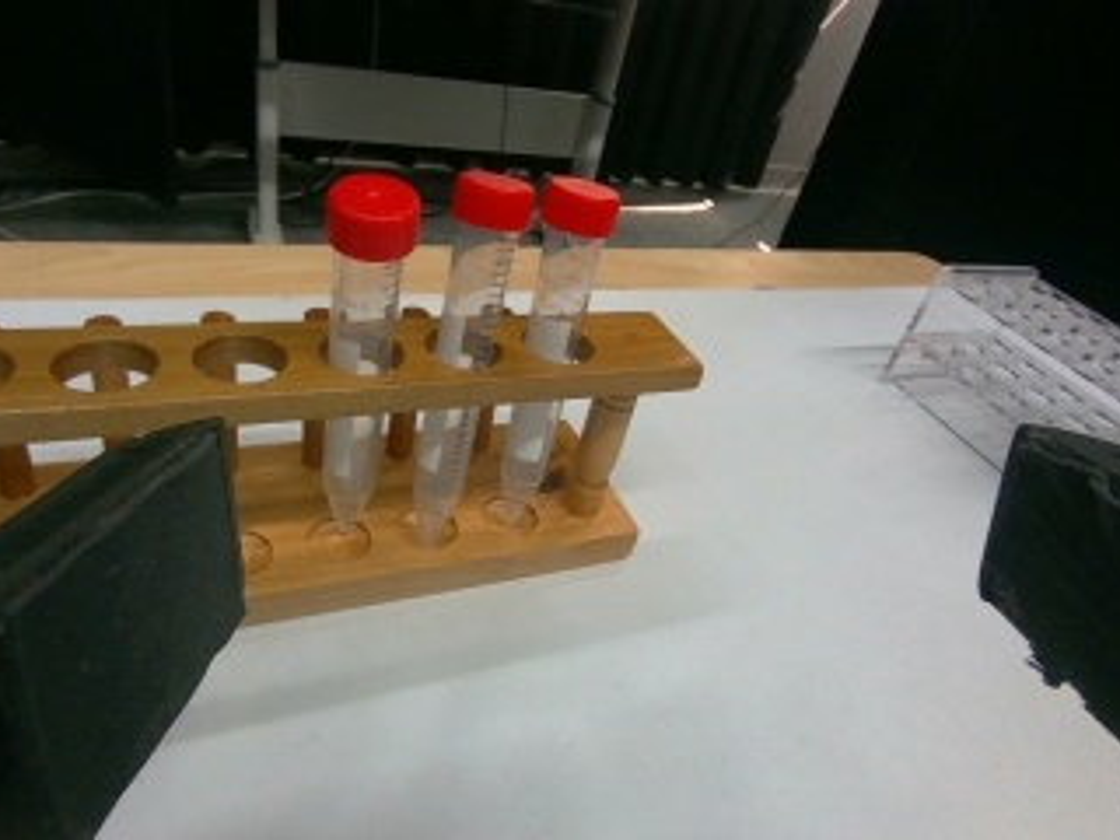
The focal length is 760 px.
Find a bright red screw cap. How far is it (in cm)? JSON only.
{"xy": [372, 201], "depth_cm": 17.0}
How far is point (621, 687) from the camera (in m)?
0.238
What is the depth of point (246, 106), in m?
2.001
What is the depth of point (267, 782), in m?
0.193
